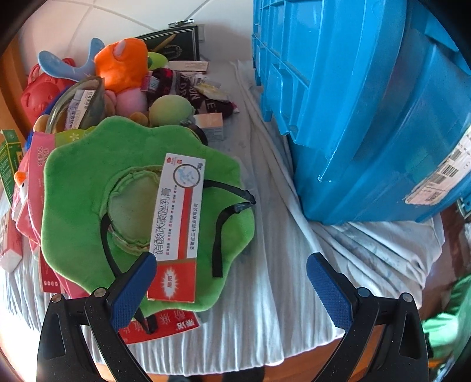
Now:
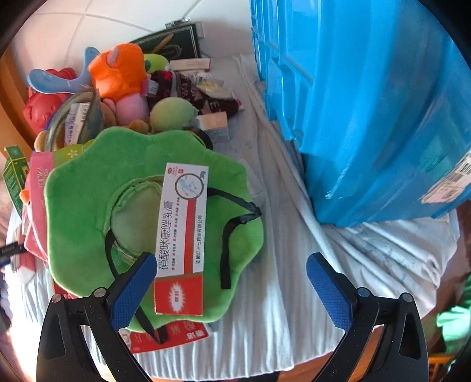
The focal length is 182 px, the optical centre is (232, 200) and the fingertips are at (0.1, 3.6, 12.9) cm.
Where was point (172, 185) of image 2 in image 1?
[171, 173]
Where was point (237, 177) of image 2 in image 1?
[231, 172]
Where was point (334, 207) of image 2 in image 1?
[322, 204]
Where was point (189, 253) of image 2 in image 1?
[184, 238]
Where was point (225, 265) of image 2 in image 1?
[217, 253]
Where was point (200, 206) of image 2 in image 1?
[196, 195]
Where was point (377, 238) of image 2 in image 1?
[362, 236]
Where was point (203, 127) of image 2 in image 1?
[200, 125]
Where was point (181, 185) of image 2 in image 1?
[179, 174]
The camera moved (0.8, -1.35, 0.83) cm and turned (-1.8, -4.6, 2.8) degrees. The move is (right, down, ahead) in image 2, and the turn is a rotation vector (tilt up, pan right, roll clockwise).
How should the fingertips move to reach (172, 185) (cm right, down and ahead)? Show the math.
Match in image 1: (171, 173)
Lens distortion: small
With the camera's turn undone = (171, 173) rotated by (1.8, 4.6, -2.8) degrees = (185, 170)
Disparity in y = 170 - 185 = -15 px
Pixels from centre = 170 - 200 = -30 px
Depth = (focal length * move down - pixels from centre * move ahead) / disparity = (182 * (-1.35) - (-30) * 0.83) / (-15) = (-245.7 - (-24.9)) / (-15) = -220.8 / (-15) = 14.7 cm
Right of the camera ~ -5.0 cm
Down from the camera ~ -1.3 cm
Offset = (right, down, depth) - fingertips = (-5.0, -1.3, 14.7) - (0.1, 3.6, 12.9) = (-5.1, -4.9, 1.8) cm
Between the fingers? no
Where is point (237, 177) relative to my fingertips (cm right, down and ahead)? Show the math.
Match in image 1: (231, 172)
Lens distortion: too large to triangulate
Depth by eye ~ 18.2 cm
Right of the camera = (x - centre x) * depth / focal length = (237 - 232) * 18.2 / 182 = 0.5 cm
Down from the camera = (y - centre y) * depth / focal length = (177 - 200) * 18.2 / 182 = -2.3 cm
Offset = (right, down, depth) - fingertips = (0.5, -2.3, 18.2) - (0.1, 3.6, 12.9) = (0.4, -5.9, 5.3) cm
Between the fingers? no
